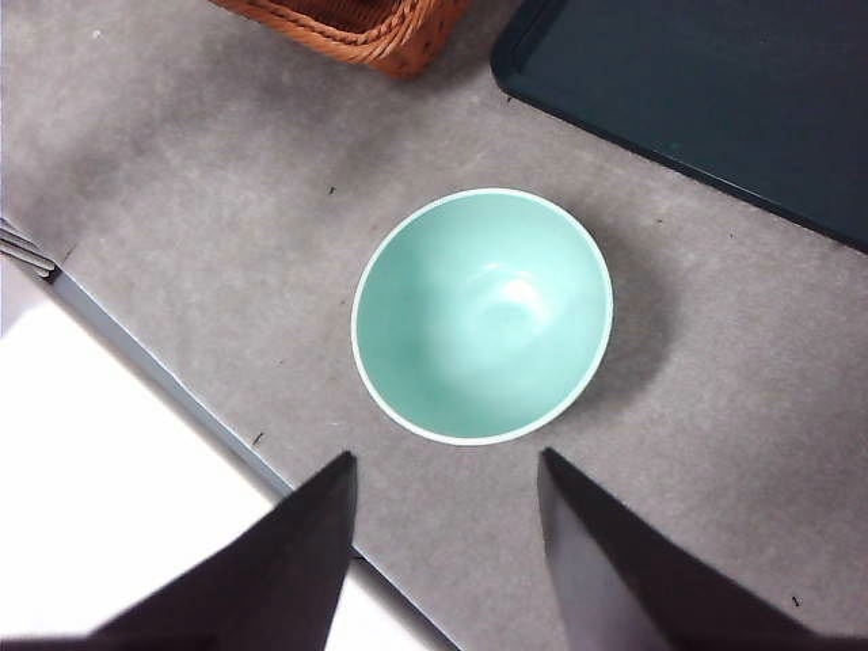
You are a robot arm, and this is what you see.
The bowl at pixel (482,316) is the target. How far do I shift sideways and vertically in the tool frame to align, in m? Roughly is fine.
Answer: 0.02 meters to the right, then 0.04 meters down.
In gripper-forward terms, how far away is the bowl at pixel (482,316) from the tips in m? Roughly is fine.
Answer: Around 0.20 meters.
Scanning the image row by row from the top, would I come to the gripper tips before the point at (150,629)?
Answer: Yes.
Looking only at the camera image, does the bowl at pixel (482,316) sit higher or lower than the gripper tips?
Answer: Higher.
